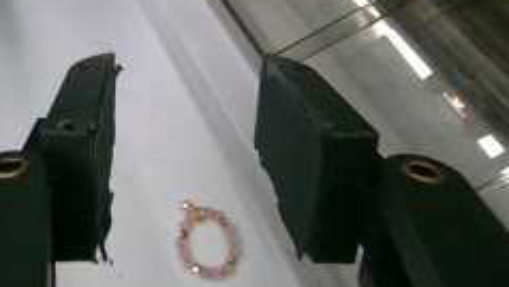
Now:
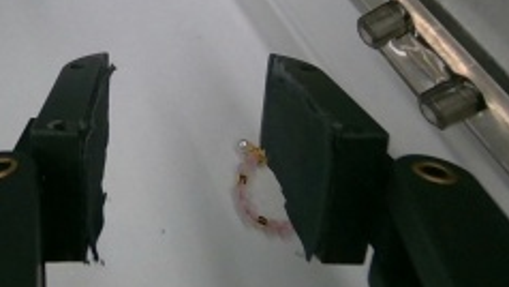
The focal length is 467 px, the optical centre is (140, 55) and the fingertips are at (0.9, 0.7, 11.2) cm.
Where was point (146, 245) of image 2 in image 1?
out of view
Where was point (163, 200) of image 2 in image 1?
[121, 250]
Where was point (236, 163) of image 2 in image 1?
[180, 220]
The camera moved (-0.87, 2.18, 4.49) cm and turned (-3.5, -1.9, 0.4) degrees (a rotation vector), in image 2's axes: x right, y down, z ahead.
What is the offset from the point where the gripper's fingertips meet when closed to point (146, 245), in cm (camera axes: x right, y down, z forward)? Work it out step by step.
Match in image 1: out of view, so can't triangulate
Depth ≈ 15.2 cm
Right of the camera = (x − centre x) × depth / focal length = (146 − 140) × 15.2 / 467 = 0.2 cm
Down from the camera = (y − centre y) × depth / focal length = (245 − 55) × 15.2 / 467 = 6.2 cm
From the fingertips = (right, down, depth) − fingertips = (0.2, 6.2, 15.2) − (0.9, 0.7, 11.2) = (-0.7, 5.5, 4.0) cm
Would closing now pinch that exact spot? no
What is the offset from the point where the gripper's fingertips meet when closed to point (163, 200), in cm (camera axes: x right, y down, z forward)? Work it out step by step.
Match in image 1: (121, 250)
Lens distortion: small
Without the rotation = (121, 250) rotated by (3.5, 1.9, -0.4) degrees = (138, 217)
Parallax in x = 138 − 163 = -25 px
Pixels from centre = 138 − 140 = -2 px
Depth = (focal length × move right − pixels from centre × move ahead) / parallax = (467 × (-0.87) − (-2) × 4.49) / (-25) = (-406.29 − (-8.98)) / (-25) = -397.31 / (-25) = 15.9 cm
Right of the camera = (x − centre x) × depth / focal length = (163 − 140) × 15.9 / 467 = 0.8 cm
Down from the camera = (y − centre y) × depth / focal length = (200 − 55) × 15.9 / 467 = 4.9 cm
From the fingertips = (right, down, depth) − fingertips = (0.8, 4.9, 15.9) − (0.9, 0.7, 11.2) = (-0.1, 4.2, 4.7) cm
Would closing now pinch that exact spot? no
